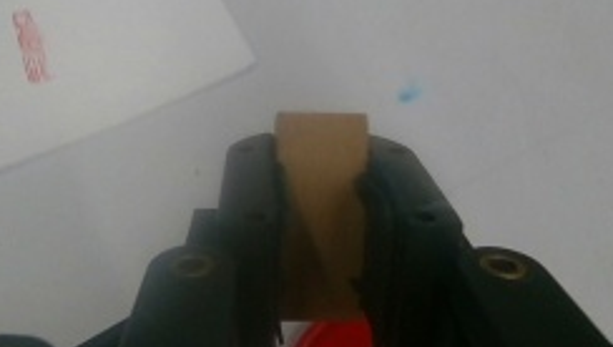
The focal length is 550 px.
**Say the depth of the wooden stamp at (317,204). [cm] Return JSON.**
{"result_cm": 9.4}

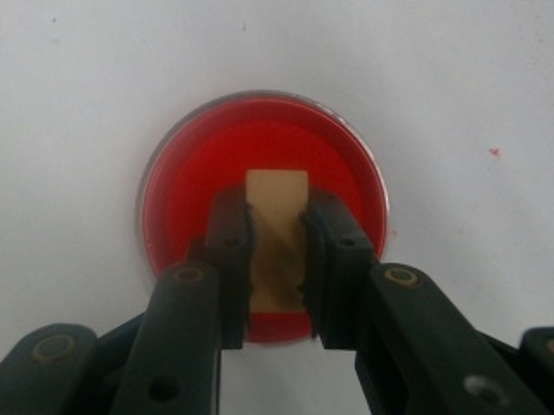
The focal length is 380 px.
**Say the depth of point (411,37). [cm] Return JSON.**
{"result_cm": 14.1}

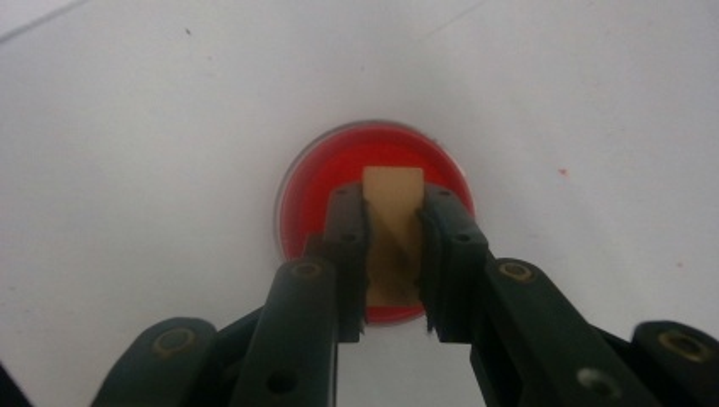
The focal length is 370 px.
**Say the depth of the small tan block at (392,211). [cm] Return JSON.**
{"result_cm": 9.4}

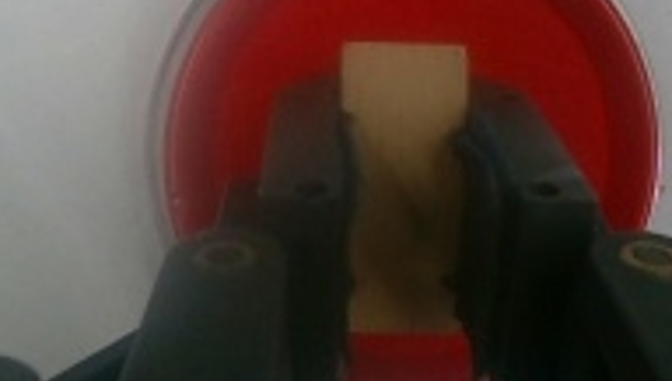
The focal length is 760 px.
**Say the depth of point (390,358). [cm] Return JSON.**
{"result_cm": 11.0}

